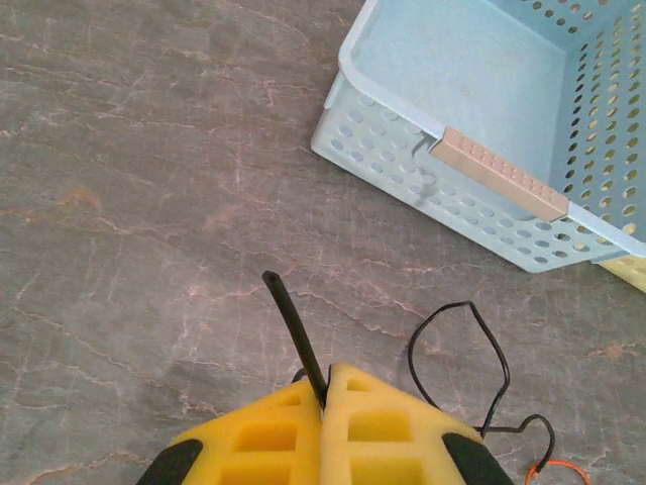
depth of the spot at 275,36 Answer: 29.5 centimetres
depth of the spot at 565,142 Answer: 33.7 centimetres
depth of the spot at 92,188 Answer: 21.8 centimetres
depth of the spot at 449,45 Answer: 35.0 centimetres
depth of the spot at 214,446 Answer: 6.2 centimetres
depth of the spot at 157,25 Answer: 26.7 centimetres
